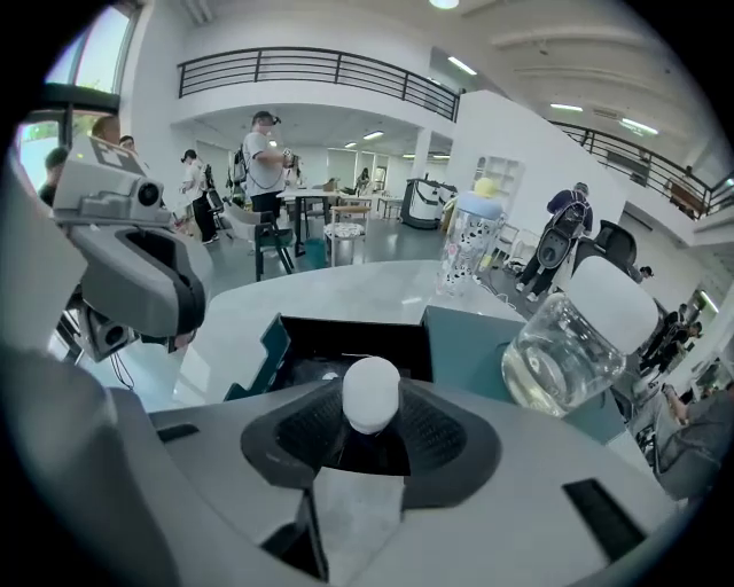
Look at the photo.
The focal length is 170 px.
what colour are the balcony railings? The railings are black.
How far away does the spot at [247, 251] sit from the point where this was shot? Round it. 2.1 m
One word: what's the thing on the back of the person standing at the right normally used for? Carrying
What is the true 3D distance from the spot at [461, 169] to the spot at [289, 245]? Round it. 4.3 m
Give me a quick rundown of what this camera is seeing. It's a wide fisheye view over a table with bottles and an open box on it, with gripper parts in the foreground. Behind that is a big, bright indoor space with several people standing or sitting around. A railed balcony runs along the upper level.
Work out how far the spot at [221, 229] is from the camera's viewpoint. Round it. 2.6 m
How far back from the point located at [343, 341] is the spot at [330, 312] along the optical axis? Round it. 0.1 m
